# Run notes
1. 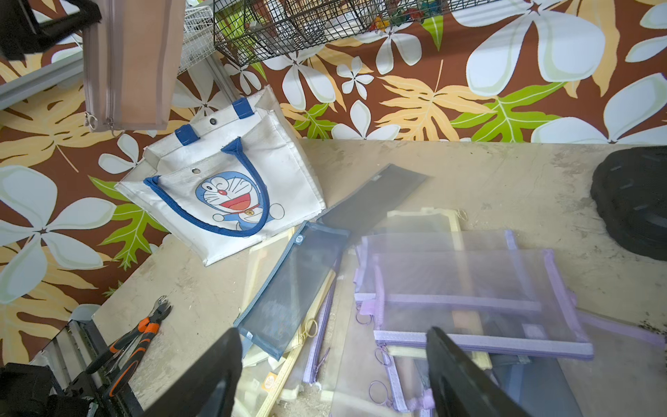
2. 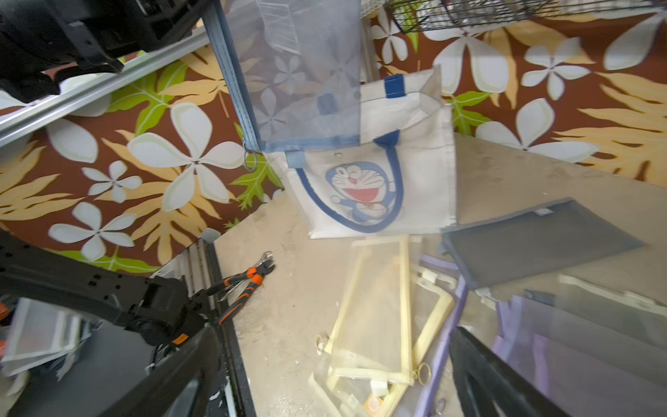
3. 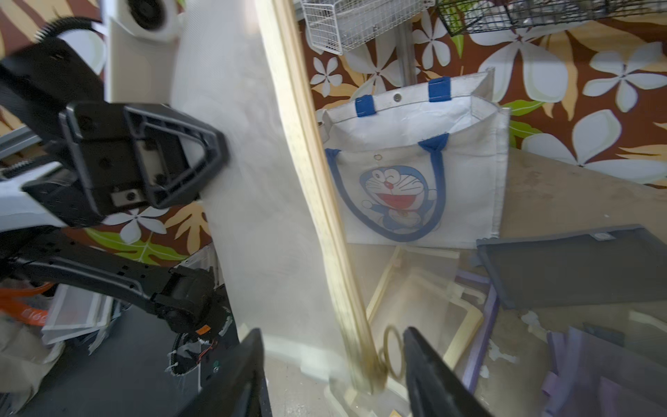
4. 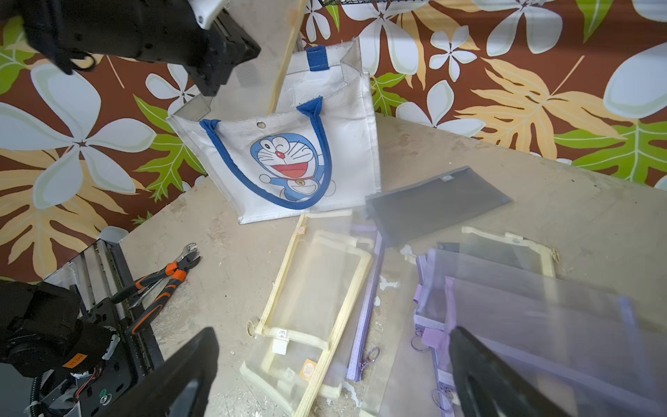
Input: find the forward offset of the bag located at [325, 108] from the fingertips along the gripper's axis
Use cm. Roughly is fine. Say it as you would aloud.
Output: Twenty-eight centimetres
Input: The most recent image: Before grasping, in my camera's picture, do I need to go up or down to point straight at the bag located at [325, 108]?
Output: Up
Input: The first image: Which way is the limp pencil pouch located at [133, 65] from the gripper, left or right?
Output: Left
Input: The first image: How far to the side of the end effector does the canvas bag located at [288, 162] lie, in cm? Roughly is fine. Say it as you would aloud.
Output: Left: nine centimetres
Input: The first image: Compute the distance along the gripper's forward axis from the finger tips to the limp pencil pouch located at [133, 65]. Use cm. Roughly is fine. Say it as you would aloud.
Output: Thirty centimetres
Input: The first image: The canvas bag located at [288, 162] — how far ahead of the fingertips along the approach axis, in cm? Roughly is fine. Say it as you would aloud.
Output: Thirty-eight centimetres
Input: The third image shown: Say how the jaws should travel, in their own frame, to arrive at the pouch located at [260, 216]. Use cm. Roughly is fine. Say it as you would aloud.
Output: Left: four centimetres, up: two centimetres and forward: six centimetres
